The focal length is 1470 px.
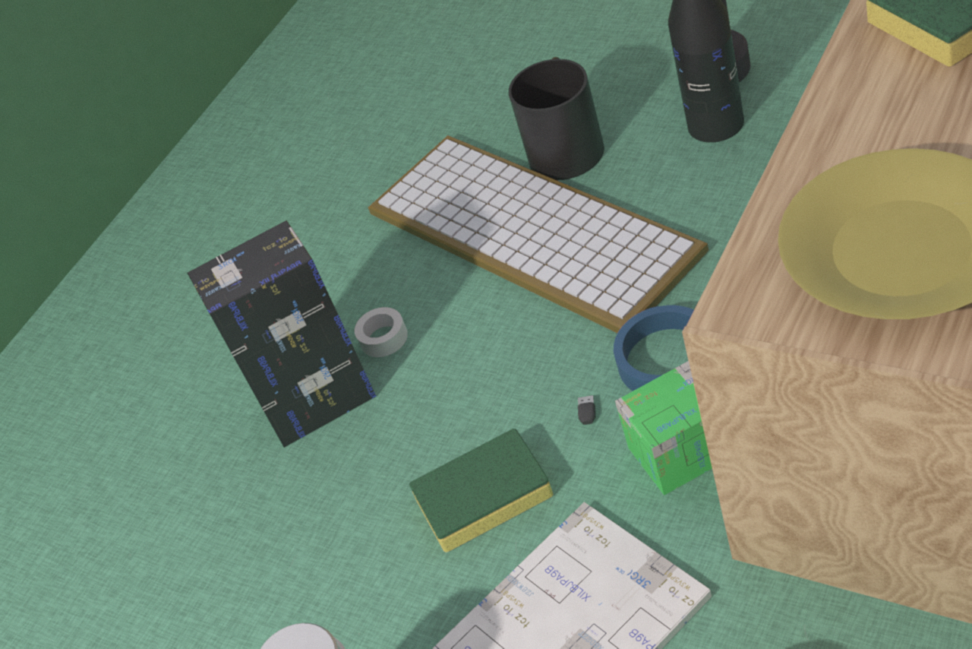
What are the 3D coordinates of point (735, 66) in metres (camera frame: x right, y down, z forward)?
(0.253, -0.262, 1.494)

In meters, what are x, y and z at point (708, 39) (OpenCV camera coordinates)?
(0.219, -0.279, 1.444)

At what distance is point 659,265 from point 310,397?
35.5 centimetres

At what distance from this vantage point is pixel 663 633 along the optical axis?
1.151 m

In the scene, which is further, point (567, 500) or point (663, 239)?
point (663, 239)

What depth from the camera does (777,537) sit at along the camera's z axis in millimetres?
1137

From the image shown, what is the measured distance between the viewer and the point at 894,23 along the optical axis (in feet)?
3.734

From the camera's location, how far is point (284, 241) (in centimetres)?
130.0

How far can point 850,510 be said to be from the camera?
1065 mm

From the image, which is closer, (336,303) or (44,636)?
(44,636)

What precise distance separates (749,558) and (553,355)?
30.2 cm

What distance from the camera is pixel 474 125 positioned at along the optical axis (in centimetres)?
165.5

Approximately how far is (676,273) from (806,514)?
368mm

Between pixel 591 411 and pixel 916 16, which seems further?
pixel 591 411

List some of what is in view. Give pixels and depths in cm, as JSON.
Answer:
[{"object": "plug", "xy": [586, 409], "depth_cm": 132.4}, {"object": "keyboard", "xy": [539, 232], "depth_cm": 148.4}]

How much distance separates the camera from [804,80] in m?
1.569

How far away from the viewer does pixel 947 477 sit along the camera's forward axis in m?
0.984

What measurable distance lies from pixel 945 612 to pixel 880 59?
42.5 centimetres
